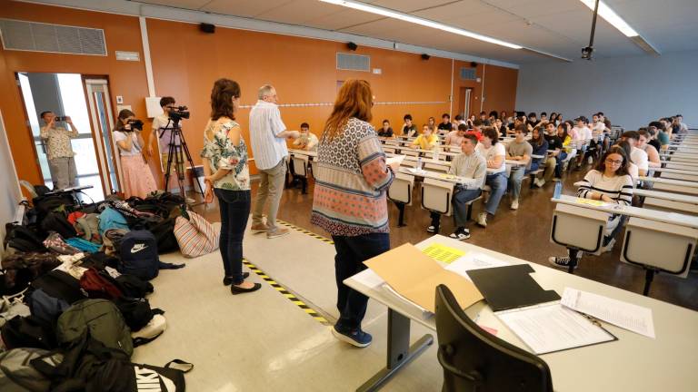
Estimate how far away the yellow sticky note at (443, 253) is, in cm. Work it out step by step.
Endpoints: (423, 248), (458, 259)
True size: about 18.2 cm
Size in pixels = sqrt((458 - 423)^2 + (259 - 248)^2) = 37 px
Focal length: about 360 px
Depth = focal length * true size / size in pixels = 360 * 18.2 / 37 = 177.1 cm
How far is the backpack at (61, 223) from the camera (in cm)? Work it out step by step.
Endpoints: (40, 222), (76, 233)
True size: about 36.7 cm
Size in pixels = sqrt((76 - 40)^2 + (233 - 222)^2) = 38 px
Depth = focal length * true size / size in pixels = 360 * 36.7 / 38 = 347.7 cm
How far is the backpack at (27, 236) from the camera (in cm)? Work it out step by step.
Endpoints: (4, 239), (42, 239)
True size: about 34.2 cm
Size in pixels = 42 - 4 = 38 px
Depth = focal length * true size / size in pixels = 360 * 34.2 / 38 = 324.0 cm
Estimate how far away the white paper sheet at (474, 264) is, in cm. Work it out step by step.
Endpoints: (446, 267), (510, 264)
True size: about 30.1 cm
Size in pixels = sqrt((510 - 446)^2 + (267 - 264)^2) = 64 px
Depth = focal length * true size / size in pixels = 360 * 30.1 / 64 = 169.3 cm
